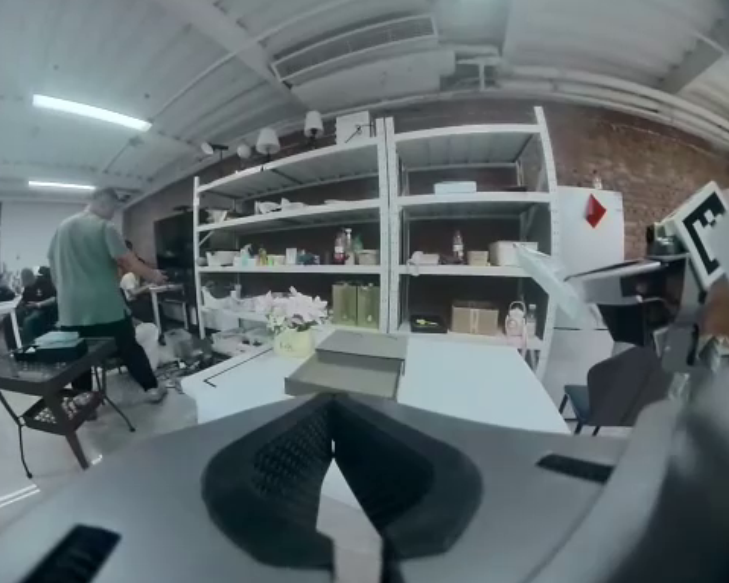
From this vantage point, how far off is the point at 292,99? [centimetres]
The z-distance from the camera to the point at 292,99 is 171.0 cm.

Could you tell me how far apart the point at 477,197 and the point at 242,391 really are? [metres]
A straight line from the point at 477,197 to the point at 242,391 would be 1.430 m long.

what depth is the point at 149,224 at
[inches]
The distance from the camera to the point at 149,224 is 125.8 in.

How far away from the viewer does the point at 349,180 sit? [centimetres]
Along the camera's viewing axis, the point at 349,180 is 205.2 cm out.

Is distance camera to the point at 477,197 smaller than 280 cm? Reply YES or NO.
YES

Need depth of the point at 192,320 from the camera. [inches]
From the viewpoint of this photo, the point at 192,320 is 109.5 in away.

